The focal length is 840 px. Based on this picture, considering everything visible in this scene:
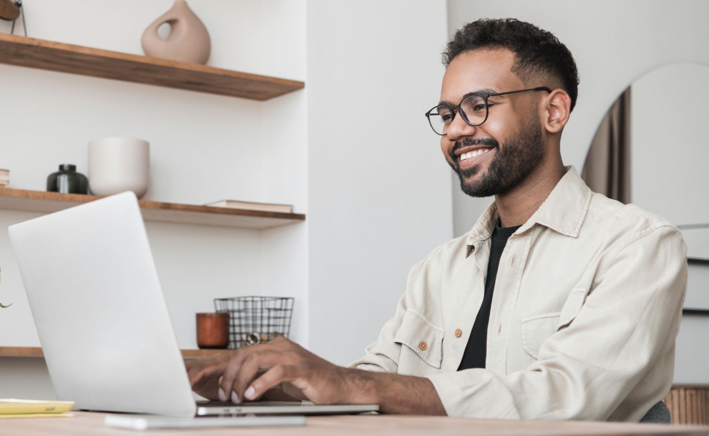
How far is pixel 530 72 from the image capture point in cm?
178

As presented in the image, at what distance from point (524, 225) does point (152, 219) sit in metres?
1.57

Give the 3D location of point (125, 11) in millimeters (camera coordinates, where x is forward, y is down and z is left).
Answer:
(2914, -721, 798)

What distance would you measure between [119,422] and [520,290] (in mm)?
915

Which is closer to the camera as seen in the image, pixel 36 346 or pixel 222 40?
pixel 36 346

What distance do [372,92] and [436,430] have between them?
228 centimetres

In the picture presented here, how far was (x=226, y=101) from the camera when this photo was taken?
121 inches

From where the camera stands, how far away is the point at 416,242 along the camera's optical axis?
300 centimetres

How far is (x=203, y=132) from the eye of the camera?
301 centimetres

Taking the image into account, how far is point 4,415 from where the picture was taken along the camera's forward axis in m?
1.11

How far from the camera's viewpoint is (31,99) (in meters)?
2.70

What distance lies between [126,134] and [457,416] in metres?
2.03

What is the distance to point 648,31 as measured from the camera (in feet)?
12.1

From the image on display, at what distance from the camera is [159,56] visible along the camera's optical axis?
278 cm

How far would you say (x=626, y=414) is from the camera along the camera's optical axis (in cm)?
138

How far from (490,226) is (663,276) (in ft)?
1.65

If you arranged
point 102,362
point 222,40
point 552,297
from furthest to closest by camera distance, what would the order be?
1. point 222,40
2. point 552,297
3. point 102,362

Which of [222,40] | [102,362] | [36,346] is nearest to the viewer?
[102,362]

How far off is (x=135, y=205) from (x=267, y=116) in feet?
7.28

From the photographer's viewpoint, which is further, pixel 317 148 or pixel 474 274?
pixel 317 148

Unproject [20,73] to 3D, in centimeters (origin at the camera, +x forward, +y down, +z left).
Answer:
(269, -46, 108)

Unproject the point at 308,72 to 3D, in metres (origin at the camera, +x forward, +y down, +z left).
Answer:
(2.89, -0.50, 0.16)
